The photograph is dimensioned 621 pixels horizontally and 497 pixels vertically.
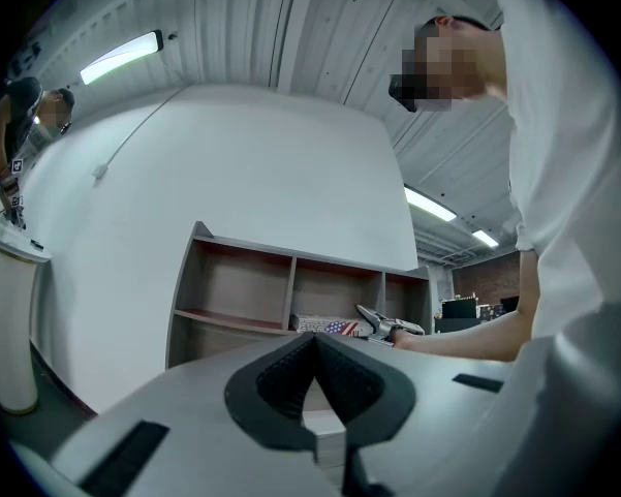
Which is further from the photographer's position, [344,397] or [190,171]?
[190,171]

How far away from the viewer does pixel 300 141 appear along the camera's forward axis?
835 mm

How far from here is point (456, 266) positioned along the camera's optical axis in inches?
161.10

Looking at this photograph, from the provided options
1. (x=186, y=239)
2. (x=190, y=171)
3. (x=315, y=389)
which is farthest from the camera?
(x=190, y=171)

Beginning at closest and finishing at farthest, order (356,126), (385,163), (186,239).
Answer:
(186,239) → (385,163) → (356,126)

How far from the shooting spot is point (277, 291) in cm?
52.3

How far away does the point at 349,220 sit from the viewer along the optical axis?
0.71 meters

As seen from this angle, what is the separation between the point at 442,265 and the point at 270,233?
5736 millimetres

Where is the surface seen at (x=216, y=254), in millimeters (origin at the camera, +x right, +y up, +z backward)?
(-333, -20, -505)

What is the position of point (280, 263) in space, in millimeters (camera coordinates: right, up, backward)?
(-103, -53, -530)

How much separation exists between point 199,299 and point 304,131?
3.529 feet

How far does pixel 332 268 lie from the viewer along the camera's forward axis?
1.721 feet

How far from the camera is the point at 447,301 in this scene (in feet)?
6.50

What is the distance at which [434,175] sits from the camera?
70.45 inches

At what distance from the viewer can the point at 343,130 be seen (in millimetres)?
1002

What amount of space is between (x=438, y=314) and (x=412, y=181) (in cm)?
229.7

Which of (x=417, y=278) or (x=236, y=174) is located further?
(x=236, y=174)

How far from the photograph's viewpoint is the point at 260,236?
58.8 centimetres

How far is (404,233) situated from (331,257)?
484 mm

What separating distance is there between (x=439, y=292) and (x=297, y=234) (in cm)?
533.2

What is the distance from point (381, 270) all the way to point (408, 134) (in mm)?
1853

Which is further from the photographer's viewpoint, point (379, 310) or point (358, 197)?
point (358, 197)

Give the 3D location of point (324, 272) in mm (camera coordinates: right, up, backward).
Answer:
(54, -90, -580)
